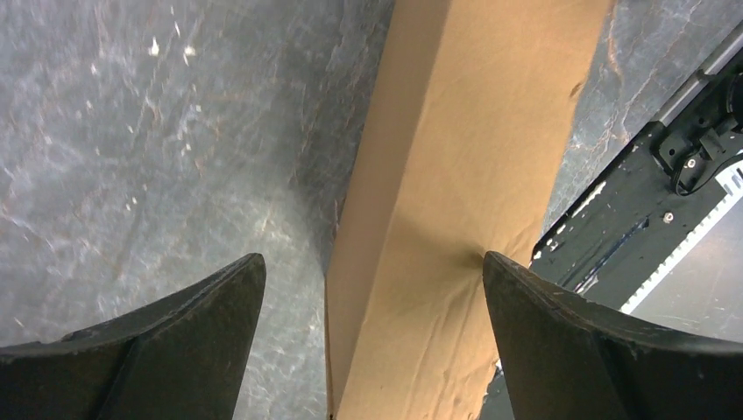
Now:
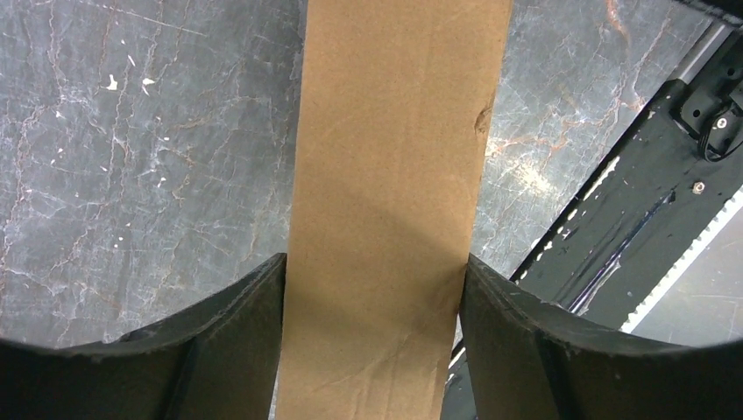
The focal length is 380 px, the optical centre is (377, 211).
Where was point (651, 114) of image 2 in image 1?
[635, 148]
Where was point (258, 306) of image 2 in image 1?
on the gripper
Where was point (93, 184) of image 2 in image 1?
[116, 142]
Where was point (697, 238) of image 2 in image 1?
[663, 263]
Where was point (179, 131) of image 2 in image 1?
[212, 103]
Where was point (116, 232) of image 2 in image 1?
[130, 193]
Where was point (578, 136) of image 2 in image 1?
[573, 159]
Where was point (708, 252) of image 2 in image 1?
[671, 276]
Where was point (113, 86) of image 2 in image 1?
[154, 50]
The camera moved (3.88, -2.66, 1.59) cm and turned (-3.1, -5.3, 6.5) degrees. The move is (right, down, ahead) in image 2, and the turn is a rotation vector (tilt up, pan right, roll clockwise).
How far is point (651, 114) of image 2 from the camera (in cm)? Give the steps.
Same point in image 1: (635, 148)
Lens distortion: small
Corrected for the turn = (635, 148) rotated by (3.1, 5.3, -6.5) degrees = (683, 88)
Disparity in x = 683 - 651 = 32 px
Pixels from centre = 683 - 377 = 306 px
Depth = (focal length * move right - pixels from centre * move ahead) / disparity = (380 * 3.88 - 306 * 1.59) / 32 = (1474.4 - 486.54) / 32 = 987.86 / 32 = 30.9 cm
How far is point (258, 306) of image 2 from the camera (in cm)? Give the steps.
Same point in image 1: it moves with the camera, so can't triangulate
Depth by eye ≈ 10.1 cm
